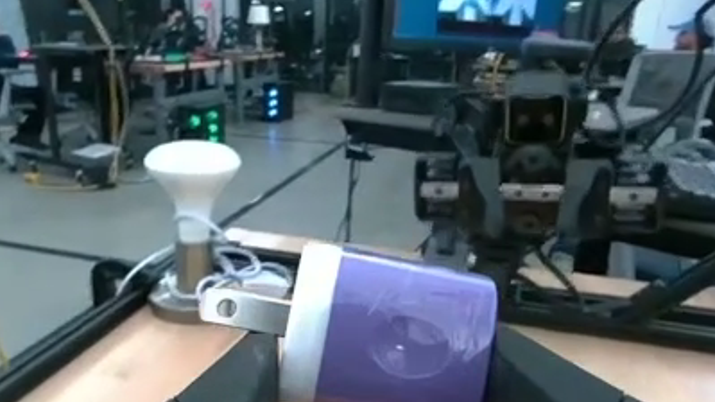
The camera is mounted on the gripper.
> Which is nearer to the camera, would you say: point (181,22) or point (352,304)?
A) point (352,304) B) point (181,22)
A
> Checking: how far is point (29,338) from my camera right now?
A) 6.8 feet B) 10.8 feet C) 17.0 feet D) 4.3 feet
A
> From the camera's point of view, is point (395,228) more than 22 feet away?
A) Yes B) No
B
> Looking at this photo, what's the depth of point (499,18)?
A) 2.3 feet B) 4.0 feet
B
